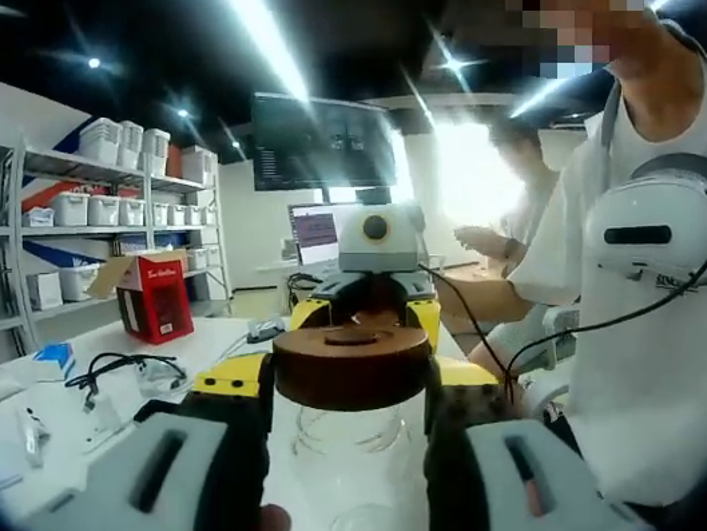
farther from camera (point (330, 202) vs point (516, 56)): point (516, 56)
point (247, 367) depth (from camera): 10 centimeters
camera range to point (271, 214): 404 centimeters
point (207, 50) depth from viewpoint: 182 centimeters
